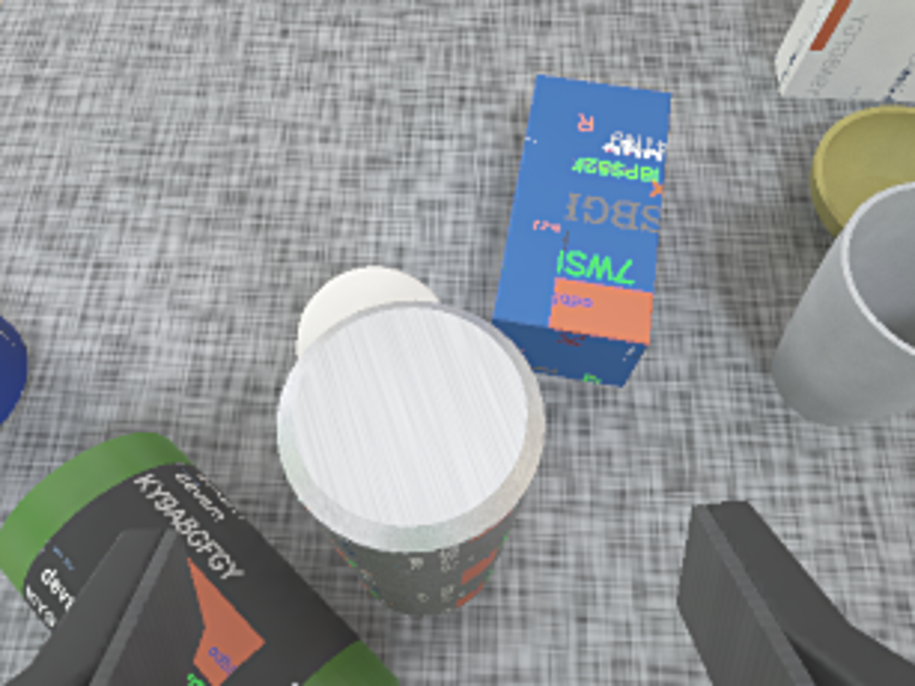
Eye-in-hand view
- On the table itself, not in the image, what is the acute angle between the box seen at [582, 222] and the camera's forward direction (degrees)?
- 8 degrees
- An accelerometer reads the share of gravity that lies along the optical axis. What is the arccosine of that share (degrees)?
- 27 degrees
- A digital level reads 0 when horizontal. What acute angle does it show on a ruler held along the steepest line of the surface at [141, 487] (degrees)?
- 34 degrees
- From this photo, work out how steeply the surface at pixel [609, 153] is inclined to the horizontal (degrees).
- 0 degrees
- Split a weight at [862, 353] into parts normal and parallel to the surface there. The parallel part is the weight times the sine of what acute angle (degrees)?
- 83 degrees
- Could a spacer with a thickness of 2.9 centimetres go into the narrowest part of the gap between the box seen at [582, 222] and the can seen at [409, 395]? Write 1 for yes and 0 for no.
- 1
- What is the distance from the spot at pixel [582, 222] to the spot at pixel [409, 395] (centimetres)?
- 15.5 centimetres
